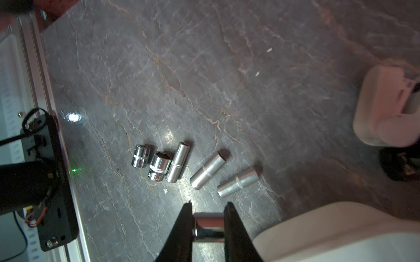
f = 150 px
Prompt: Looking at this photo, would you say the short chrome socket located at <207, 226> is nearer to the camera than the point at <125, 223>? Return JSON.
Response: {"result": true}

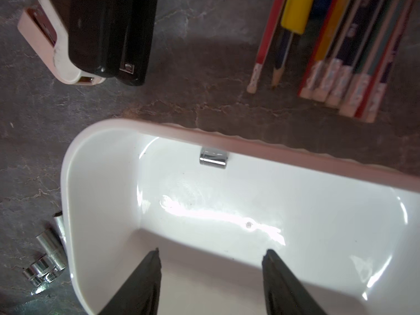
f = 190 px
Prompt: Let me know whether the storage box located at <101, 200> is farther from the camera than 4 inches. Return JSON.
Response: {"result": true}

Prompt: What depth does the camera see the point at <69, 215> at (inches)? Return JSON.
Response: {"result_in": 5.2}

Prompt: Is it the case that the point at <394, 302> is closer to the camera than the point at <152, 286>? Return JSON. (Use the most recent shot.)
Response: {"result": false}

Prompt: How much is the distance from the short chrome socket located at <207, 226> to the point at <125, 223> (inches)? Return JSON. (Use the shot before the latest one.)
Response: {"result_in": 7.6}

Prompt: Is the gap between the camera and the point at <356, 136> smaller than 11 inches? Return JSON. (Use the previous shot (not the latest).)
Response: {"result": true}

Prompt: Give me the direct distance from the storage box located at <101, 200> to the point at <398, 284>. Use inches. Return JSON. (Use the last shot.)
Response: {"result_in": 9.3}

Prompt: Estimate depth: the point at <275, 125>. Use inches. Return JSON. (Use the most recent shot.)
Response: {"result_in": 5.6}

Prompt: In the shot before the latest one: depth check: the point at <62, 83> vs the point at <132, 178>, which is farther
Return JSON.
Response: {"result": "point at <62, 83>"}

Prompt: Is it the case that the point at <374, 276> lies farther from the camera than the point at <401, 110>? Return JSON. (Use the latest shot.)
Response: {"result": true}

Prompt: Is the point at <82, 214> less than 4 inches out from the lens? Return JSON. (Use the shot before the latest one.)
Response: {"result": false}

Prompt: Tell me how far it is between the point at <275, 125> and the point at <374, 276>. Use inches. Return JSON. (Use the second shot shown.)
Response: {"result_in": 5.6}

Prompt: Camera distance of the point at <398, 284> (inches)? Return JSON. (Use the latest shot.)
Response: {"result_in": 5.5}

